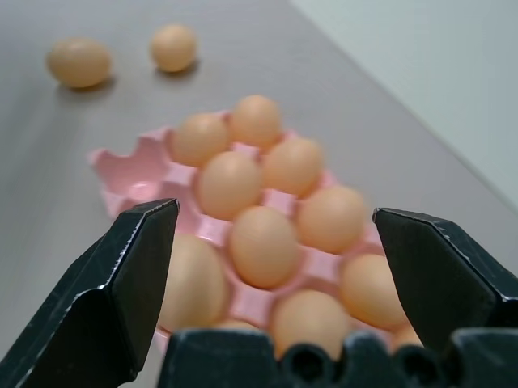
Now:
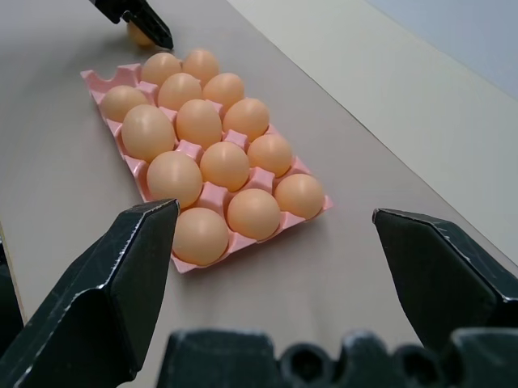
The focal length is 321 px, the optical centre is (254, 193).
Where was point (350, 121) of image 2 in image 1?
[450, 159]
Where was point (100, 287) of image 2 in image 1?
on the gripper
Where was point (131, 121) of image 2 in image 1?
hidden
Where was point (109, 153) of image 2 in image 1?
hidden
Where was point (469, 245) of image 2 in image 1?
on the gripper
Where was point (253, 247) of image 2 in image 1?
out of view
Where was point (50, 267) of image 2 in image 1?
out of view
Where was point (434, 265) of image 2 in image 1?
on the gripper
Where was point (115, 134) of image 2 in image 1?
hidden
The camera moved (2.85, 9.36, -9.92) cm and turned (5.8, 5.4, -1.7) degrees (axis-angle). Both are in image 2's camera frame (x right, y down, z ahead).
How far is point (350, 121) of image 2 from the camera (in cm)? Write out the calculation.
In image 1: (450, 159)
Lens distortion: small
Corrected for the turn = (450, 159) rotated by (-5.8, -5.4, 1.7) degrees = (410, 198)
Parallax in y = 198 − 121 = 77 px
Pixels from centre = 198 − 193 = 5 px
Depth = (focal length × move down − pixels from centre × move ahead) ÷ parallax = (321 × 9.36 − 5 × (-9.92)) ÷ 77 = (3004.56 − (-49.6)) ÷ 77 = 3054.16 ÷ 77 = 39.7 cm
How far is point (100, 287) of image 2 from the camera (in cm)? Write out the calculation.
In image 1: it moves with the camera, so can't triangulate
Depth ≈ 5.6 cm
